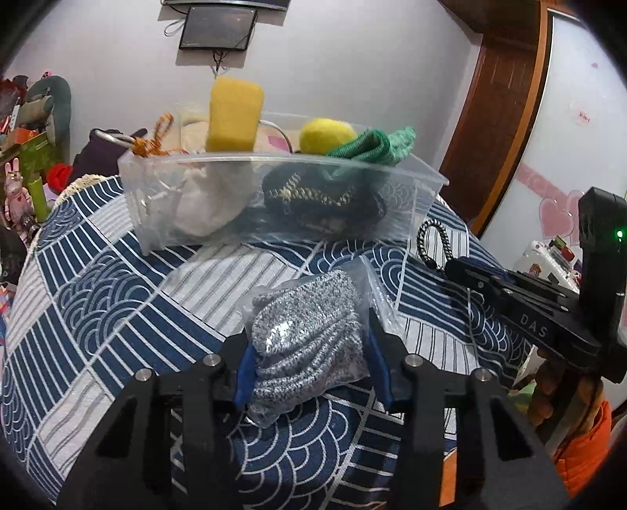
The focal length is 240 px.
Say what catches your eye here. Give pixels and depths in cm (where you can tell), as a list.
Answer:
- yellow ball (325,135): 17.1 cm
- blue patterned tablecloth (98,297)
- clear plastic bin (274,195)
- yellow sponge (234,114): 13.0 cm

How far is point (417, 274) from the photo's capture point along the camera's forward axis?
0.635 ft

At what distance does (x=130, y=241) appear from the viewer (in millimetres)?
156

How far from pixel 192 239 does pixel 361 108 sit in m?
1.725

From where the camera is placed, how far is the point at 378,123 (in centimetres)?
160.4

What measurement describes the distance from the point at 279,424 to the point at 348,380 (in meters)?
0.041

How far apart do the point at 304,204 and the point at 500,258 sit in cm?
134.0

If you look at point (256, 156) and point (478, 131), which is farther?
point (478, 131)

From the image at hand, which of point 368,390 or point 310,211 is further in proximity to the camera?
point 310,211

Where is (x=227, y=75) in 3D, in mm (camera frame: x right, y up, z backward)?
(-501, 1032, -1053)

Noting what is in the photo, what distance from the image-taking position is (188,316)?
0.416 ft

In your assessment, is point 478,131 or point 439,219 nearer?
point 439,219

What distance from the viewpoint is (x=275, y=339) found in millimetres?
92

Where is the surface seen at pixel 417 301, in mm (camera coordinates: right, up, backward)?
(78, -36, -167)

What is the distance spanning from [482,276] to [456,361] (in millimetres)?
67

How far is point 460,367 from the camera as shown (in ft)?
0.411

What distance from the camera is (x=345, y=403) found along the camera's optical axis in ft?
0.344

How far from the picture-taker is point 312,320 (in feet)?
0.333
